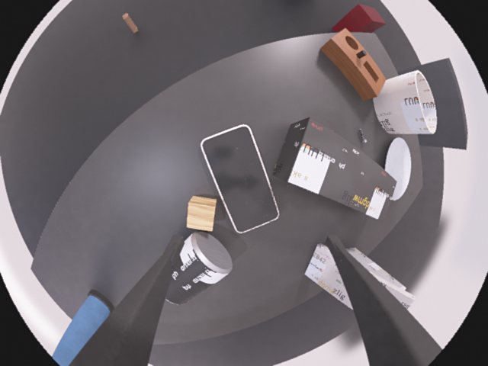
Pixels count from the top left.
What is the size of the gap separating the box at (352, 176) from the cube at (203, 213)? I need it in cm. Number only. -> 8.8
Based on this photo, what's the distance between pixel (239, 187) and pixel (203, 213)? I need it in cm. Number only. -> 6.0
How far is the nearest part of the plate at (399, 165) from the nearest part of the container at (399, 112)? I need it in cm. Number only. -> 0.9
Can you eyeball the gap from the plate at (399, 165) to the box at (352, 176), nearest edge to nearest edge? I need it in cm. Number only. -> 1.7
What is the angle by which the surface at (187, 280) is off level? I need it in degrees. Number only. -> 11
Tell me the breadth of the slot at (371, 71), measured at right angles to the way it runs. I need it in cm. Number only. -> 2.4
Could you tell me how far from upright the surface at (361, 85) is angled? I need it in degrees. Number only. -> 0
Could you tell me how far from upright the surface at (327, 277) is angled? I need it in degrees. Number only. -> 22
